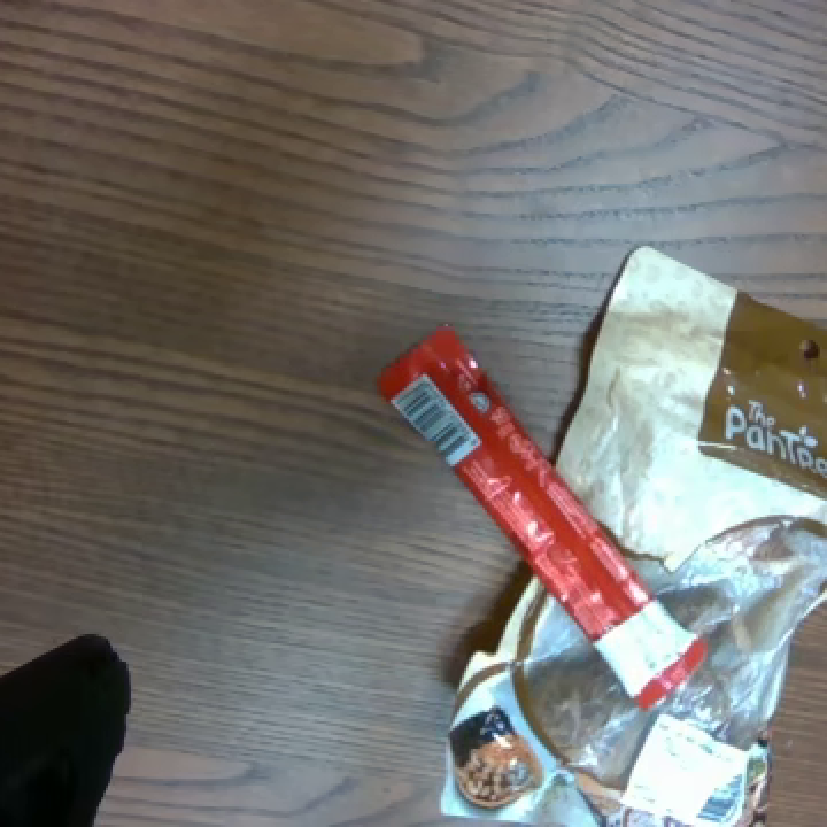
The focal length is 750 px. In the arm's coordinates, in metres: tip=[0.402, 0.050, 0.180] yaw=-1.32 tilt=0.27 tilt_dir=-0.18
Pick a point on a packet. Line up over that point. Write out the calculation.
Packet: pixel (763, 444)
Spot straight below the gripper: (454, 407)
Offset right in the image ~ 0.107 m
Offset up in the image ~ -0.011 m
Image right, in the arm's axes = (cos(yaw), sin(yaw)) = (cos(-1.32), sin(-1.32)) = (0.248, -0.969)
Image up, in the arm's axes = (-sin(yaw), cos(yaw)) = (0.969, 0.248)
Move = offset right * image right + offset up * image up = 0.107 * (0.248, -0.969) + (-0.011) * (0.969, 0.248) = (0.016, -0.106) m
Goal = tip + move = (0.402, 0.050) + (0.016, -0.106) = (0.418, -0.056) m
Distance to move = sqrt(0.016**2 + (-0.106)**2) = 0.107 m
Lined up before moving (within 0.02 m)? 0.107 >= 0.02, so no
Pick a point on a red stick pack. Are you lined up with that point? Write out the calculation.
Red stick pack: pixel (435, 387)
Spot straight below the gripper: (454, 407)
Offset right in the image ~ -0.007 m
Offset up in the image ~ 0.008 m
Image right, in the arm's axes = (cos(yaw), sin(yaw)) = (cos(-1.32), sin(-1.32)) = (0.248, -0.969)
Image up, in the arm's axes = (-sin(yaw), cos(yaw)) = (0.969, 0.248)
Move = offset right * image right + offset up * image up = -0.007 * (0.248, -0.969) + 0.008 * (0.969, 0.248) = (0.006, 0.009) m
Goal = tip + move = (0.402, 0.050) + (0.006, 0.009) = (0.408, 0.059) m
Distance to move = sqrt(0.006**2 + 0.009**2) = 0.011 m
Lined up (within 0.02 m)? 0.011 < 0.02, so yes
